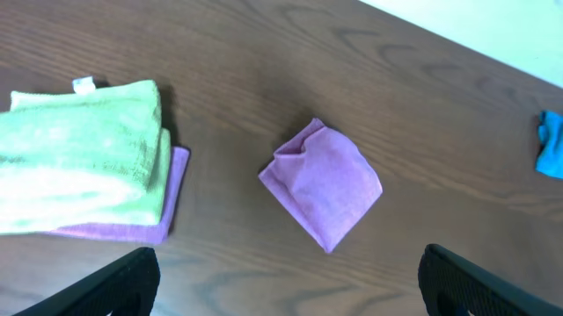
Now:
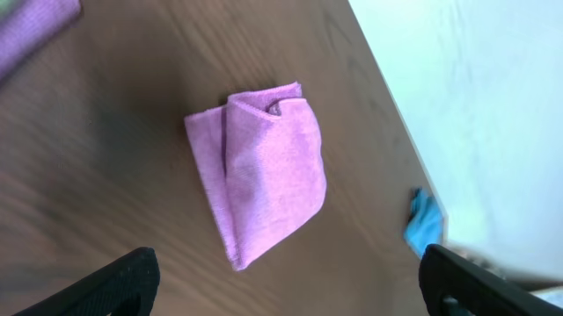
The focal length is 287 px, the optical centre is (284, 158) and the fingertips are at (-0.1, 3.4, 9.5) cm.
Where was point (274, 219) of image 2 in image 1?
[339, 213]
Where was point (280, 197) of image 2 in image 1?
[337, 198]
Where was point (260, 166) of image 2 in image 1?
[313, 184]
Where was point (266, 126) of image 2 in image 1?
[300, 162]
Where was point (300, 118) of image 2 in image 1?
[326, 141]
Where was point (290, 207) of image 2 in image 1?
[349, 201]
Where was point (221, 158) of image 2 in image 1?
[286, 189]
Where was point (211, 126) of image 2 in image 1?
[274, 173]
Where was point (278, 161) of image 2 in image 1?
[326, 175]
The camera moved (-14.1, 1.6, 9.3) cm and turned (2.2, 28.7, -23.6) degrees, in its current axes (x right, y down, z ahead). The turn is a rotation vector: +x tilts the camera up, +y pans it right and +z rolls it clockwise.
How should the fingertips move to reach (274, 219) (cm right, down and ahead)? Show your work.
In image 1: (339, 213)
Lens distortion: small
Without the rotation = (339, 213) rotated by (-2.2, -28.7, 23.6) degrees = (164, 215)
Shift in x = 164 - 274 = -110 px
Pixels from centre = 164 - 284 = -120 px
Depth = (focal length × move right - pixels from centre × move ahead) / shift = (287 × (-14.1) - (-120) × 9.3) / (-110) = (-4046.7 - (-1116)) / (-110) = -2930.7 / (-110) = 26.6 cm
Right of the camera = (x - centre x) × depth / focal length = (274 - 284) × 26.6 / 287 = -0.9 cm
Down from the camera = (y - centre y) × depth / focal length = (219 - 158) × 26.6 / 287 = 5.7 cm
Offset = (right, down, depth) - fingertips = (-0.9, 5.7, 26.6) - (-0.1, 3.4, 9.5) = (-0.8, 2.3, 17.1) cm
Between the fingers? no
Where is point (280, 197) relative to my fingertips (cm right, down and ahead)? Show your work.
In image 1: (337, 198)
Lens distortion: small
Without the rotation = (337, 198) rotated by (-2.2, -28.7, 23.6) degrees = (169, 200)
Shift in x = 169 - 280 = -111 px
Pixels from centre = 169 - 284 = -115 px
Depth = (focal length × move right - pixels from centre × move ahead) / shift = (287 × (-14.1) - (-115) × 9.3) / (-111) = (-4046.7 - (-1069.5)) / (-111) = -2977.2 / (-111) = 26.8 cm
Right of the camera = (x - centre x) × depth / focal length = (280 - 284) × 26.8 / 287 = -0.4 cm
Down from the camera = (y - centre y) × depth / focal length = (197 - 158) × 26.8 / 287 = 3.6 cm
Offset = (right, down, depth) - fingertips = (-0.4, 3.6, 26.8) - (-0.1, 3.4, 9.5) = (-0.3, 0.2, 17.3) cm
Between the fingers? no
